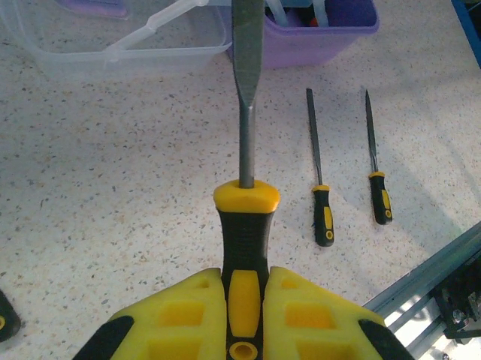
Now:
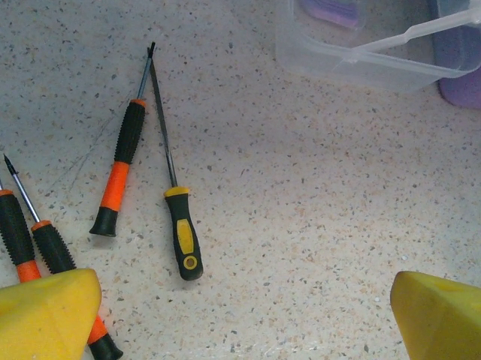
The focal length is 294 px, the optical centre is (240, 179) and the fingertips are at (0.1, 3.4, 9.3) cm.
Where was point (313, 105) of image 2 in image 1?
[104, 109]
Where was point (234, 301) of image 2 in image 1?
[74, 333]
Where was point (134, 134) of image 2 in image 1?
out of view
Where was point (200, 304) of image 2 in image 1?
[33, 354]
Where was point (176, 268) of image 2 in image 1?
out of view
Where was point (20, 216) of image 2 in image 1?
out of view
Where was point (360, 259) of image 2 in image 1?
[194, 240]
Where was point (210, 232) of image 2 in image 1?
[21, 278]
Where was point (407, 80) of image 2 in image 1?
[187, 62]
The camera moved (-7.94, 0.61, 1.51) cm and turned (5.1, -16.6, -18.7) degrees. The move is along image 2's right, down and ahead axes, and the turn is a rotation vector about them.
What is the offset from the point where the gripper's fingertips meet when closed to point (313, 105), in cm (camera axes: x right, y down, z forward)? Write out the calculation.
Match in image 1: (104, 109)
Lens distortion: small
Corrected for the turn = (104, 109) rotated by (-5.1, 16.6, 18.7) degrees = (220, 117)
Shift in x = 220 - 313 = -93 px
Pixels from centre = 220 - 240 = -20 px
Depth = (focal length * move right - pixels from centre * move ahead) / shift = (294 * (-7.94) - (-20) * 1.51) / (-93) = (-2334.36 - (-30.2)) / (-93) = -2304.16 / (-93) = 24.8 cm
Right of the camera = (x - centre x) * depth / focal length = (313 - 240) * 24.8 / 294 = 6.2 cm
Down from the camera = (y - centre y) * depth / focal length = (105 - 179) * 24.8 / 294 = -6.2 cm
From the fingertips = (right, down, depth) - fingertips = (6.2, -6.2, 24.8) - (0.1, 3.4, 9.3) = (6.1, -9.6, 15.5) cm
If I closed now, would that point be between the fingertips? no
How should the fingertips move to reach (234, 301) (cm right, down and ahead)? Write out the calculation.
Match in image 1: (74, 333)
Lens distortion: small
Corrected for the turn = (74, 333) rotated by (-5.1, 16.6, 18.7) degrees = (128, 301)
Shift in x = 128 - 234 = -106 px
Pixels from centre = 128 - 240 = -112 px
Depth = (focal length * move right - pixels from centre * move ahead) / shift = (294 * (-7.94) - (-112) * 1.51) / (-106) = (-2334.36 - (-169.12)) / (-106) = -2165.24 / (-106) = 20.4 cm
Right of the camera = (x - centre x) * depth / focal length = (234 - 240) * 20.4 / 294 = -0.4 cm
Down from the camera = (y - centre y) * depth / focal length = (301 - 179) * 20.4 / 294 = 8.5 cm
From the fingertips = (right, down, depth) - fingertips = (-0.4, 8.5, 20.4) - (0.1, 3.4, 9.3) = (-0.5, 5.1, 11.1) cm
If I closed now, would that point be between the fingertips? no
